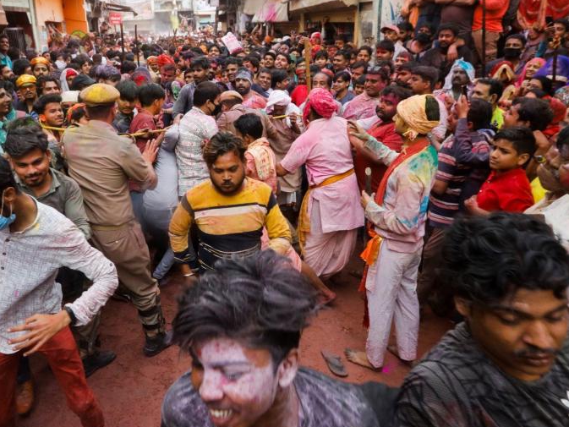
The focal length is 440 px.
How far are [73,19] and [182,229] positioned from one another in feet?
70.8

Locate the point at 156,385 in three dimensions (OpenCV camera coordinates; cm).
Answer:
(-102, 138, 339)

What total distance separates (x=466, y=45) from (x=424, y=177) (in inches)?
231

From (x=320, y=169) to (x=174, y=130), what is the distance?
1.44 metres

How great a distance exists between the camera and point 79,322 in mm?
2109

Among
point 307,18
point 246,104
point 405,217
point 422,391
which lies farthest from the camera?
point 307,18

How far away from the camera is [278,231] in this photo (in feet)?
10.1

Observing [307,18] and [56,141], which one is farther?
[307,18]

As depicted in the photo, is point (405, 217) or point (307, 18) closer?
point (405, 217)

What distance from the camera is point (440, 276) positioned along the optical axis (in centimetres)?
146

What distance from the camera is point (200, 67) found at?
22.4 ft

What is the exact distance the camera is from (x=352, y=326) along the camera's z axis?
4.20 meters

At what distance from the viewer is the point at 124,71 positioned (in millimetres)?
9479

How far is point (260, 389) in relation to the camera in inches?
44.1

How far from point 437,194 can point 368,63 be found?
5.60m

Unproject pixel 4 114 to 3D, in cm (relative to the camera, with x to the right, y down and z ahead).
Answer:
(-273, -97, 404)

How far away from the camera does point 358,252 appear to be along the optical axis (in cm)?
561

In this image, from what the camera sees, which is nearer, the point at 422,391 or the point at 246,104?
the point at 422,391

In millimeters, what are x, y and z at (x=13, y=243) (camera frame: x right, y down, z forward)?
(-1419, 155, 2169)

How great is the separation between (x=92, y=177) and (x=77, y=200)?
0.27m

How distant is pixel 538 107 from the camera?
364 cm

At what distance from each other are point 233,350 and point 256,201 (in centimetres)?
194

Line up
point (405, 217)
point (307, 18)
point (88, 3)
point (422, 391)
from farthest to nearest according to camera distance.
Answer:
point (88, 3)
point (307, 18)
point (405, 217)
point (422, 391)
